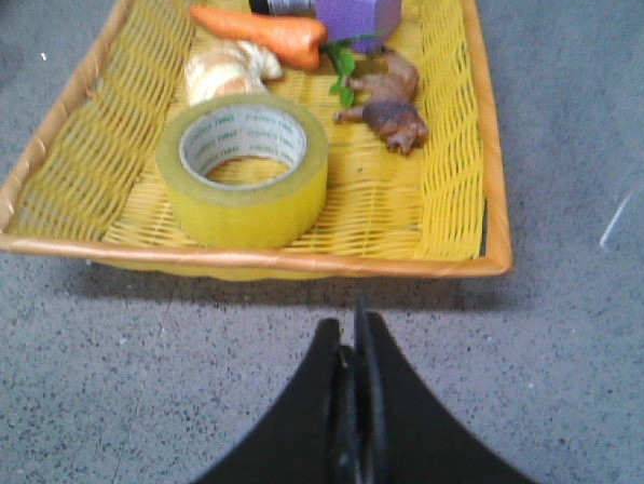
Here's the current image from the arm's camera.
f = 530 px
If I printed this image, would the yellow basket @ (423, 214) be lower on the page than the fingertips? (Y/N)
N
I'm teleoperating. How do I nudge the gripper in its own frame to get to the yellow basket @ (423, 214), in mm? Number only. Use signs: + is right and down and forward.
53, 63, 255
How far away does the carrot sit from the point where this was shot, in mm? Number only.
460
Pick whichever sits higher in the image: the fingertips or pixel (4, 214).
pixel (4, 214)
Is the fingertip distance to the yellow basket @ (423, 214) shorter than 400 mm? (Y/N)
Y
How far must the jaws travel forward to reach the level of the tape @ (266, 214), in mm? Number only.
205
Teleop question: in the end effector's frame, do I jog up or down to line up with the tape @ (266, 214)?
down
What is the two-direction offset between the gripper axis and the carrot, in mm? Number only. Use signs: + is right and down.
-47, -50
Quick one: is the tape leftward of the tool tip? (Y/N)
Y
